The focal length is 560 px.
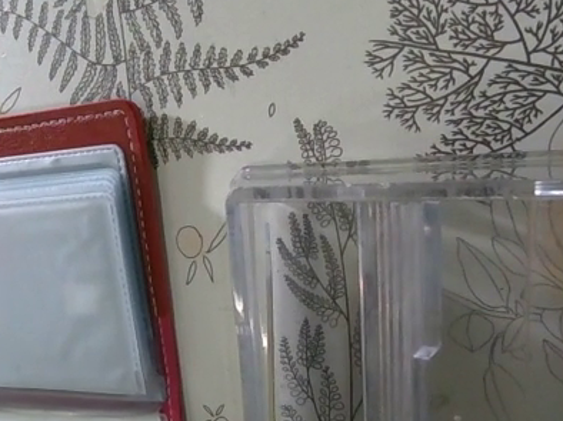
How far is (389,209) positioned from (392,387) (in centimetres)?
4.3

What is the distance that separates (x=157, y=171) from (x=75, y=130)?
0.024 metres

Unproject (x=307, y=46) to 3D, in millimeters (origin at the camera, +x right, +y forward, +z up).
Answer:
(6, 132, 38)

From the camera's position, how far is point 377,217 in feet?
0.428

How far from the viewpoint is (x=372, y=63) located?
128mm

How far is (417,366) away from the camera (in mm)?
131

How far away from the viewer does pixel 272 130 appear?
13.7 cm

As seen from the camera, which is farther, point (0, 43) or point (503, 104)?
point (0, 43)

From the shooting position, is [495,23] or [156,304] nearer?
[495,23]

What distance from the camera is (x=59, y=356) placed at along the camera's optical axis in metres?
0.150

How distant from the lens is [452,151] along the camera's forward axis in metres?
0.125

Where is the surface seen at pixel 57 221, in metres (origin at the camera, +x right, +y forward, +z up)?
(-0.059, 0.145, -0.003)

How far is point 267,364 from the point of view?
0.465 feet

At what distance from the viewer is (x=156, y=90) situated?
14.6 centimetres

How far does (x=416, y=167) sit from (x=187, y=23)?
0.219 ft

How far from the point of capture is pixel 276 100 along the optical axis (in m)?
0.136

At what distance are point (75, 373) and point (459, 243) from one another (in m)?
0.106

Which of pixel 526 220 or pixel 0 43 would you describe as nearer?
pixel 526 220

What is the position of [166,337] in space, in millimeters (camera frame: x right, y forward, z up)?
(-32, 151, -35)
